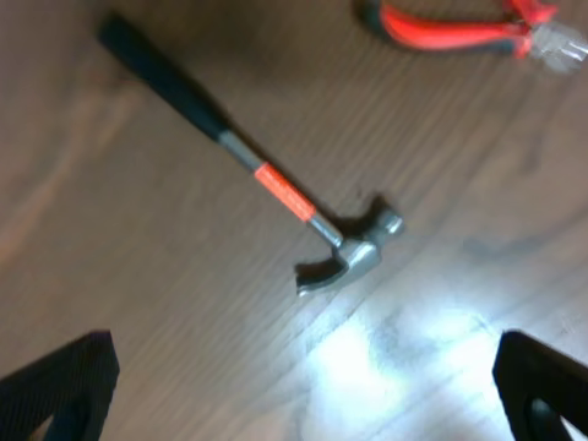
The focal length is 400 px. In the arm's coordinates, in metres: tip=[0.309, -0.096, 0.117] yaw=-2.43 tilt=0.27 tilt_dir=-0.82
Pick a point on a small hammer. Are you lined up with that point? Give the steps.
Small hammer: pixel (353, 261)
Going straight down, the gripper lands at: (306, 244)
Gap right in the picture ≈ 0.026 m
Gap up in the picture ≈ -0.009 m
Picture right, in the arm's axes = (cos(yaw), sin(yaw)) = (cos(-2.43), sin(-2.43)) = (-0.757, -0.653)
Picture up, in the arm's axes = (-sin(yaw), cos(yaw)) = (0.653, -0.757)
Move = gap right * picture right + gap up * picture up = 0.026 * (-0.757, -0.653) + (-0.009) * (0.653, -0.757) = (-0.026, -0.010) m
Goal = tip + move = (0.309, -0.096) + (-0.026, -0.010) = (0.283, -0.106) m
Distance to move = sqrt((-0.026)^2 + (-0.010)^2) = 0.028 m
Lined up (within 0.02 m)? 0.028 >= 0.02, so no
